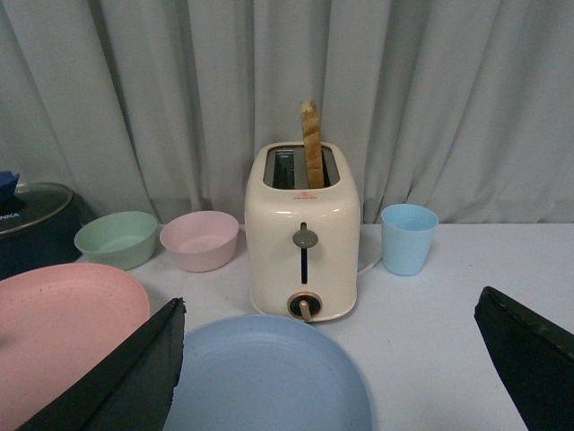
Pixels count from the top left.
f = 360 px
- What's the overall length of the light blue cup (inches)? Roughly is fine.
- 4 inches
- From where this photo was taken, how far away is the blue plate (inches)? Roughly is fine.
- 14 inches
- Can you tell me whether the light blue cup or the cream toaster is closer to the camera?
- The cream toaster
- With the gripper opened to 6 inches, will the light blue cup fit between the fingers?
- Yep
